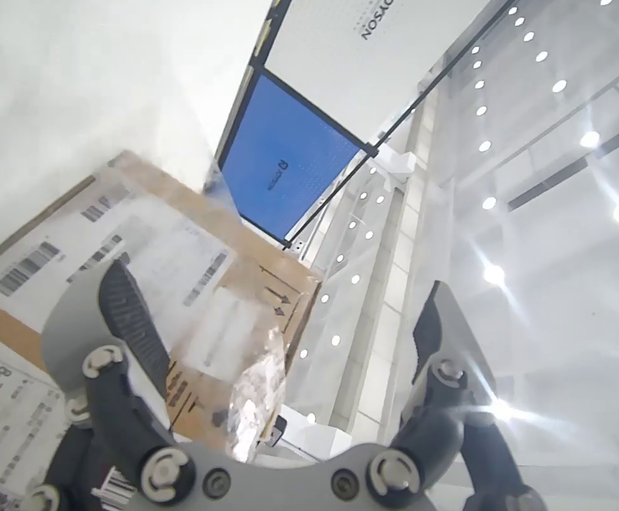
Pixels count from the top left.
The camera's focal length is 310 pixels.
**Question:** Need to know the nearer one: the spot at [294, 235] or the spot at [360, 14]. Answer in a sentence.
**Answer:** Between the spot at [294, 235] and the spot at [360, 14], the lens is nearest to the spot at [360, 14].

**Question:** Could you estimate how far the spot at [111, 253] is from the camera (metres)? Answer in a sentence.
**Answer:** The z-distance from the camera to the spot at [111, 253] is 0.15 m.

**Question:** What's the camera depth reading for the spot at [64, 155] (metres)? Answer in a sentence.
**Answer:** The spot at [64, 155] has a depth from the camera of 0.14 m.

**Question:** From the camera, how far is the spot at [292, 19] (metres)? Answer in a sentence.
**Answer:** From the viewpoint of this photo, the spot at [292, 19] is 1.93 m away.

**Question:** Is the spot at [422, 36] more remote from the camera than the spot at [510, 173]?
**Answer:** no

